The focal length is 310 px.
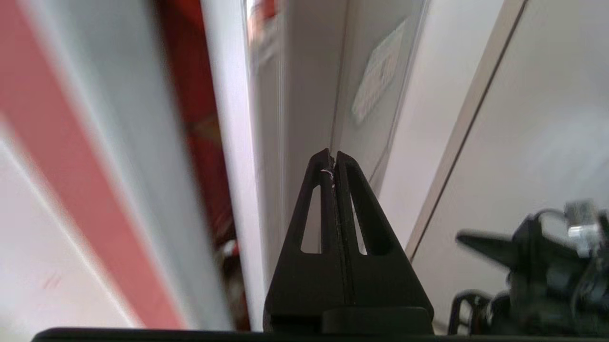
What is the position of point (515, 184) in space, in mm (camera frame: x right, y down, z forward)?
(543, 34, 785)

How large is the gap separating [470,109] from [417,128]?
129mm

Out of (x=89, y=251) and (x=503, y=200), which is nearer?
(x=89, y=251)

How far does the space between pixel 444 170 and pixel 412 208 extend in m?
0.18

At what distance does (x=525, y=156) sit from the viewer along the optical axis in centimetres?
75.1

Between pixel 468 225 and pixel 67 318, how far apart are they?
3.100ft

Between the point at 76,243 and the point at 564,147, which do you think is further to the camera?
the point at 564,147

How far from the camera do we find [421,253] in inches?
41.89

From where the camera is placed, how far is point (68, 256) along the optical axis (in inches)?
14.21

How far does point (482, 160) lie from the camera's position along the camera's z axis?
0.80 m

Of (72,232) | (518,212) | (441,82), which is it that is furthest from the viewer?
(518,212)

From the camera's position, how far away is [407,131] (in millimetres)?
838

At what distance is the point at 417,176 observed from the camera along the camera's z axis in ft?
2.97

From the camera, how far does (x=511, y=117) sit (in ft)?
2.40

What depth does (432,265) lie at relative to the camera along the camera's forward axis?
106.9cm

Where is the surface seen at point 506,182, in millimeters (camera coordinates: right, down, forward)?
(525, 29, 793)

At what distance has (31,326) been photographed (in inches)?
13.93

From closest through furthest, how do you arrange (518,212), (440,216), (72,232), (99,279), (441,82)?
(72,232) → (99,279) → (441,82) → (518,212) → (440,216)

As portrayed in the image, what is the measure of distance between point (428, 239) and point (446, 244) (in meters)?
0.05

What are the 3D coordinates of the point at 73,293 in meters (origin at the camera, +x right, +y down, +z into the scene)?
(-0.284, 0.152, 0.381)

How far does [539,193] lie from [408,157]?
1.075 ft

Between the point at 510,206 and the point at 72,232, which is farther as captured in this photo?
the point at 510,206

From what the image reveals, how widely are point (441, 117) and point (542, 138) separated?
0.24 meters
